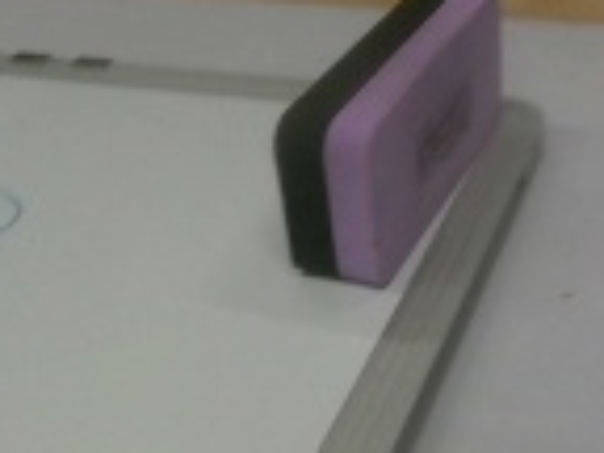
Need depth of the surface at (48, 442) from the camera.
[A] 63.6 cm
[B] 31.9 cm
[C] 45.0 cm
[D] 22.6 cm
[D] 22.6 cm
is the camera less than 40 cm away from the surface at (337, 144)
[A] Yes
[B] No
[A] Yes
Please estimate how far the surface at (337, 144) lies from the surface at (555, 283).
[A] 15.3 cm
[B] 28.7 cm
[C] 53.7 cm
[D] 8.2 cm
[D] 8.2 cm
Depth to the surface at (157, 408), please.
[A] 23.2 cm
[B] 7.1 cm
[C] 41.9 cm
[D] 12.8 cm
[A] 23.2 cm
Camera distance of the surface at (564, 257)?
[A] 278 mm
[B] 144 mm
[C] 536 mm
[A] 278 mm
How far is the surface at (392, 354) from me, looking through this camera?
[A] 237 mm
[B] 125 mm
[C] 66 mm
[A] 237 mm
